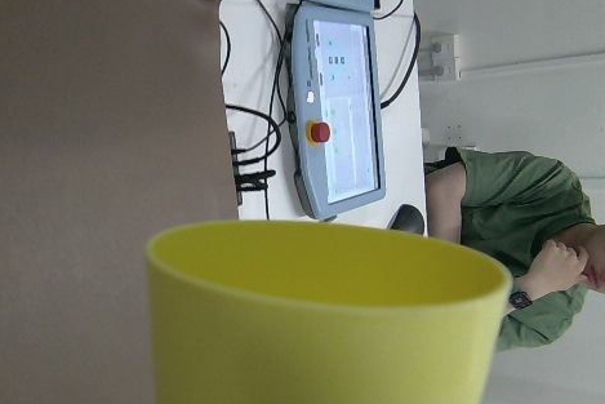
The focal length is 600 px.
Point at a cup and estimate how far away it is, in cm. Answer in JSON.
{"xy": [324, 351], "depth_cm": 11.9}
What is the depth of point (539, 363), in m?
2.40
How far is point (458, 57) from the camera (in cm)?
228.4
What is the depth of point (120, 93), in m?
0.48
